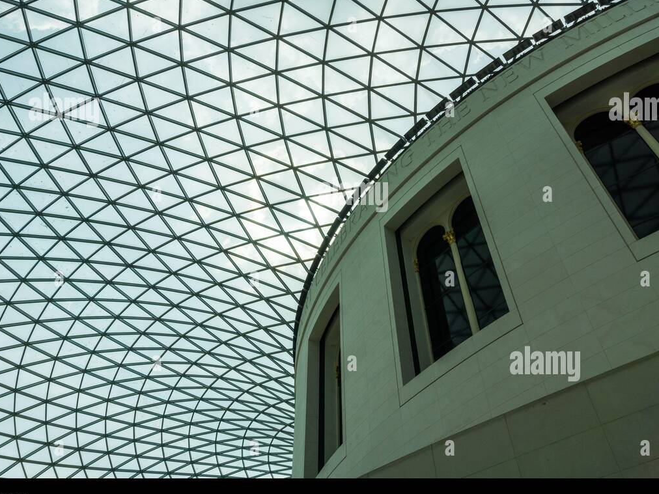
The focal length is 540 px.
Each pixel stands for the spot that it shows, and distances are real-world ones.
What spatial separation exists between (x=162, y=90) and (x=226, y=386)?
23436 mm

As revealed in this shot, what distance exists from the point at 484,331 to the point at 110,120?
22.2m

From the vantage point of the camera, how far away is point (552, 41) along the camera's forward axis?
1782cm

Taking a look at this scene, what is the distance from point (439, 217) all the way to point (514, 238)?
5.50m

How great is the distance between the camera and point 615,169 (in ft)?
48.3

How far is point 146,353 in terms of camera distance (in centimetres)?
3910

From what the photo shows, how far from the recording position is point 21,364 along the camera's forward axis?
122 feet

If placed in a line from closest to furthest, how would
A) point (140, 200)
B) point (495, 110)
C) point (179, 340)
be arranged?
point (495, 110) < point (140, 200) < point (179, 340)

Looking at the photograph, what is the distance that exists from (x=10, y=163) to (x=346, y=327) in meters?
20.3

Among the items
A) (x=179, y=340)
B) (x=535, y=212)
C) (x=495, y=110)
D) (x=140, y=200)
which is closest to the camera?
(x=535, y=212)

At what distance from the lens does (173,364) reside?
3972cm

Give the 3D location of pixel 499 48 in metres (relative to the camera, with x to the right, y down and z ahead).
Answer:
(8.04, -9.41, 24.85)

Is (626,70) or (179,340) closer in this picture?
(626,70)

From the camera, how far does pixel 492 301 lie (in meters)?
15.2

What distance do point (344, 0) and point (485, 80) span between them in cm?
735

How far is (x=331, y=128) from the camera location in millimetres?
27545

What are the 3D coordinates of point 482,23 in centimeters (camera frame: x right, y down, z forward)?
(708, -1031, 2419)

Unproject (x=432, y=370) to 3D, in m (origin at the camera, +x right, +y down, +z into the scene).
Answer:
(2.85, 3.37, 14.84)

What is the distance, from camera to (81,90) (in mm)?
26217

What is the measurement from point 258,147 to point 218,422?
1009 inches

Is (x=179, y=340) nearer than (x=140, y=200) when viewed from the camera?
No

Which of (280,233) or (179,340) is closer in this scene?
(280,233)

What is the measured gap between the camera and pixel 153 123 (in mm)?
27845
